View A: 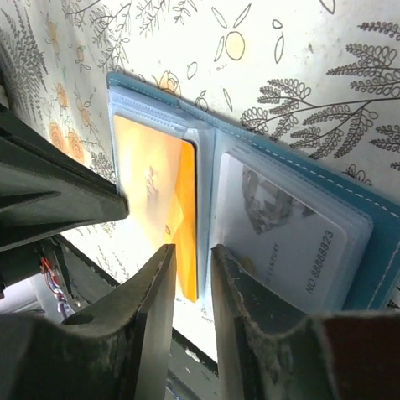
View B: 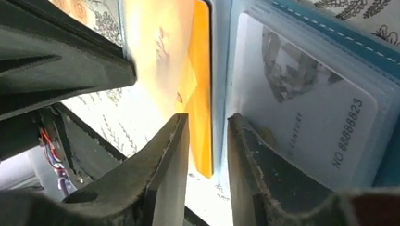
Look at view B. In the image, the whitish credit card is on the right.
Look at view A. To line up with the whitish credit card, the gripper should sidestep right.
